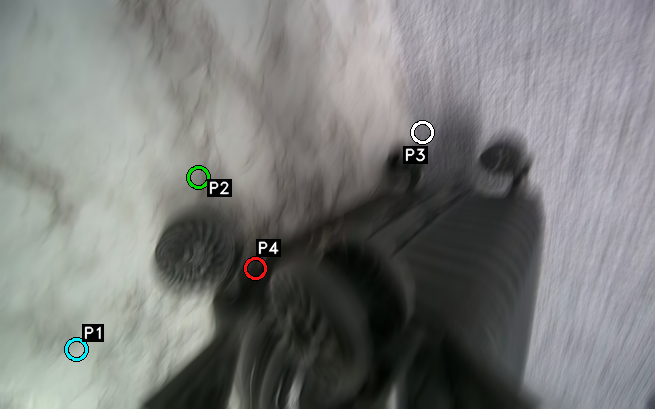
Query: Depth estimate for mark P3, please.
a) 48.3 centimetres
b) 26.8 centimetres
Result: a
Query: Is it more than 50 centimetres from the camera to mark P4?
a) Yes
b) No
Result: b
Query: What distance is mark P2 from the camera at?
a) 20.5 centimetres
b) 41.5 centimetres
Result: a
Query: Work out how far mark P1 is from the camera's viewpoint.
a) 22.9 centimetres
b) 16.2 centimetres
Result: b
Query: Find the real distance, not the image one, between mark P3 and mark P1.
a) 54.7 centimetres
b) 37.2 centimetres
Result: a
